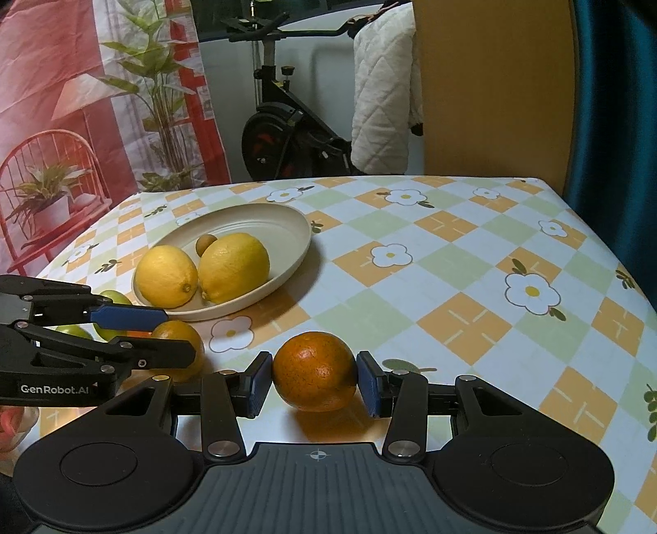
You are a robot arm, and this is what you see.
the checkered tablecloth at <451, 267> z-depth ... 26.3 centimetres
beige plate (x, y) ... <287, 217>
real distance pixel <527, 415> to pixel <251, 63> ... 183.7 centimetres
the exercise bike at <279, 136> depth estimate ... 120.0 centimetres
foreground pick, pixel <387, 169> vs pixel <444, 383> ... pixel <444, 383>
